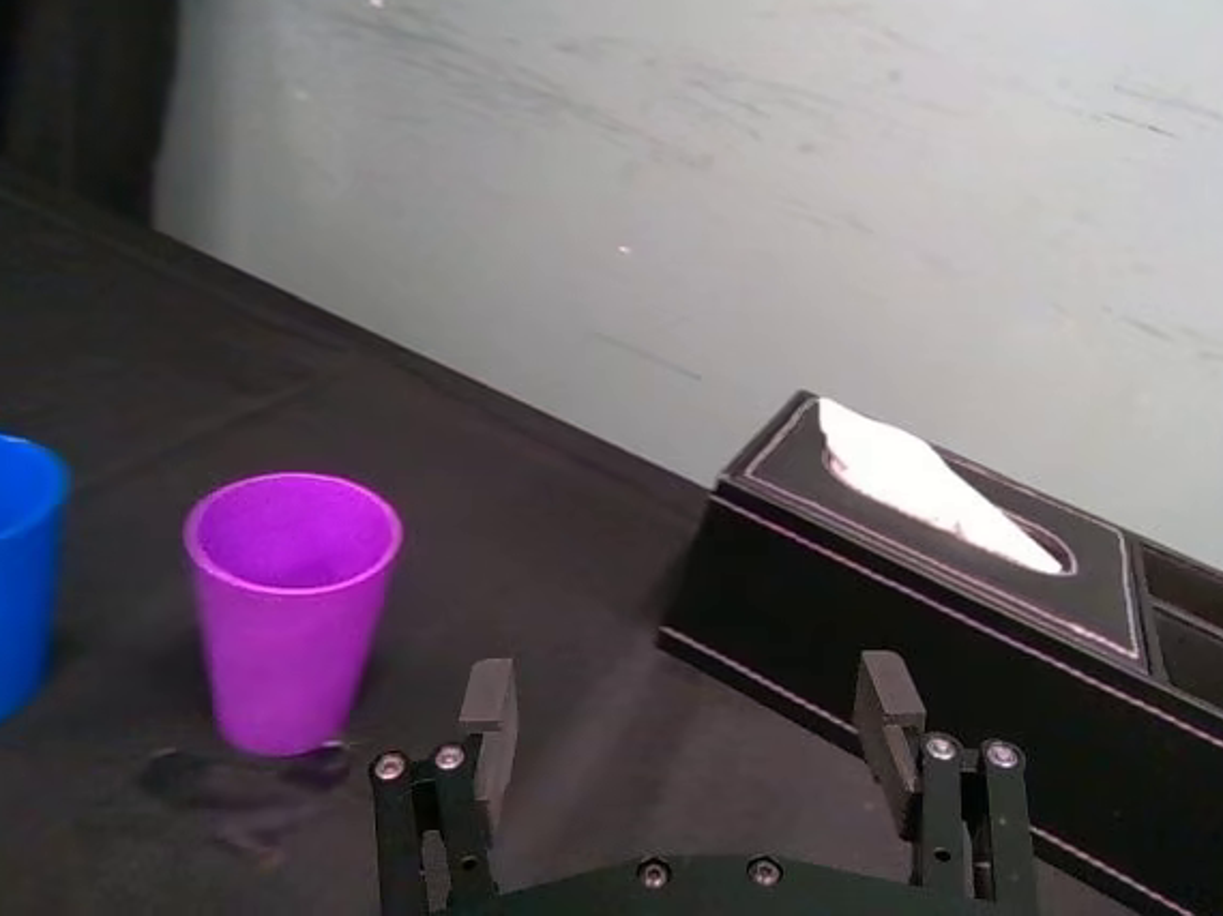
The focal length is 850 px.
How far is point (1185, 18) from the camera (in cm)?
55.3
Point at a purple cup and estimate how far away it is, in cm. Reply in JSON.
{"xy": [292, 550], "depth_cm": 30.6}
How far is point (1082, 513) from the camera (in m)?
0.41
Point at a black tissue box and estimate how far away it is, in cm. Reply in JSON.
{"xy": [1146, 678], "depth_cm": 29.8}
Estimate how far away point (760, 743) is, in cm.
35.5
